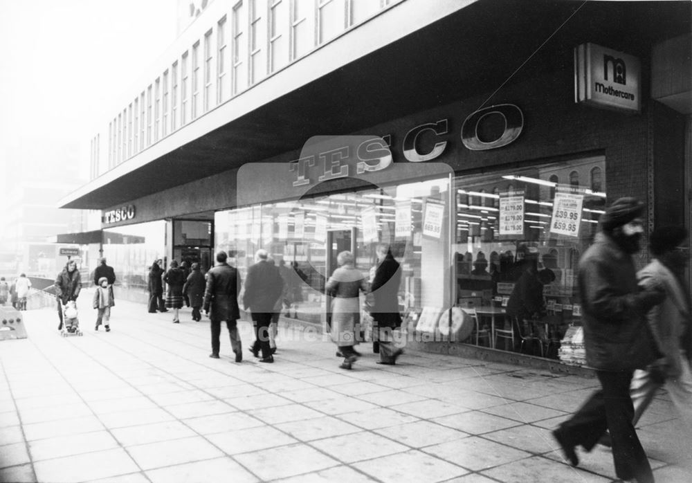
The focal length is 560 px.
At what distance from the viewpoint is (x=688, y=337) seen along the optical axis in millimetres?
4219

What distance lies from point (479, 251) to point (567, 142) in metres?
2.31

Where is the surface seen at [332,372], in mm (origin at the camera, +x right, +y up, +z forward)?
(-197, -1919, 8164)

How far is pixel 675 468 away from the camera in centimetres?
420

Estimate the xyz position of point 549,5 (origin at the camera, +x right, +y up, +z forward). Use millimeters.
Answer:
(2183, 2532, 5996)

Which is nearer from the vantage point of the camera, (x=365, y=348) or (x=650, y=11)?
(x=650, y=11)

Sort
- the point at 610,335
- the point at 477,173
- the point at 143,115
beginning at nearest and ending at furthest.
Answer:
the point at 610,335, the point at 477,173, the point at 143,115

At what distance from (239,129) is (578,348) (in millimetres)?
7847

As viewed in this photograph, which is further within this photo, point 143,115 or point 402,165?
point 143,115

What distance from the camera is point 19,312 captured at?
11.8m

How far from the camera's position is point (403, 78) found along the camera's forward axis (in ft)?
27.9

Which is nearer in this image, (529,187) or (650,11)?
(650,11)

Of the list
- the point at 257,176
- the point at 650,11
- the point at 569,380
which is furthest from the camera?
the point at 257,176

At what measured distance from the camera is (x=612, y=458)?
4223 mm

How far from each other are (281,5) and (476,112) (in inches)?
269

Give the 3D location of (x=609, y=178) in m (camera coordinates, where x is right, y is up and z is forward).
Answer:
(3.47, 0.82, 7.34)

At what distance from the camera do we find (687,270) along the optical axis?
7004mm

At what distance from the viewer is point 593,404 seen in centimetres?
406

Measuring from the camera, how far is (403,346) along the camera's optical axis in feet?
34.8

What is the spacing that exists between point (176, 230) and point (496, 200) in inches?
611

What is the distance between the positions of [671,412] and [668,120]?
362 centimetres

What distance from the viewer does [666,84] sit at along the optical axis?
675 centimetres

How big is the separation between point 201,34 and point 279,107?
29.9 feet
